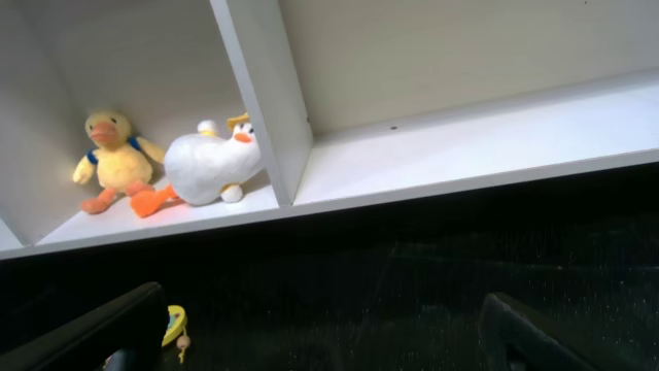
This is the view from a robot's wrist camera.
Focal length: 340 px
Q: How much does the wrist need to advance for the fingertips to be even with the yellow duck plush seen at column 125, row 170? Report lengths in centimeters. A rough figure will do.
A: ~31 cm
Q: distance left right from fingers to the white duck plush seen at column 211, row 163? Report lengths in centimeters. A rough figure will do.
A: left 12 cm
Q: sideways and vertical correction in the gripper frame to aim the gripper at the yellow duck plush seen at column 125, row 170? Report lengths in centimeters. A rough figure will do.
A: left 27 cm, then down 11 cm
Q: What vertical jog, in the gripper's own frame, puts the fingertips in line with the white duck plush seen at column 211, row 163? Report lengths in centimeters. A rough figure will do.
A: down 7 cm
